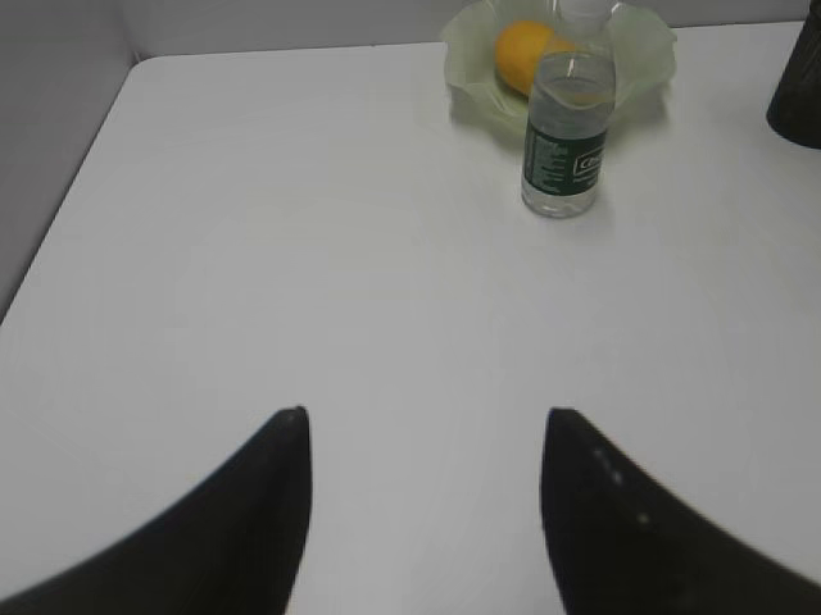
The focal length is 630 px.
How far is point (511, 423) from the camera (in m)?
0.383
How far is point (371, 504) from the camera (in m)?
0.354
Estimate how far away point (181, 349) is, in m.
0.433
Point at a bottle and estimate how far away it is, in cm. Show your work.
Pixel: (574, 83)
Edge pixels: (530, 103), (610, 111)
Apparent size = √((610 - 530)² + (111 - 103)²) = 80 px
Physical size ≈ 5.5 cm
Depth = focal length × physical size / apparent size = 630 × 5.5 / 80 = 43.3 cm
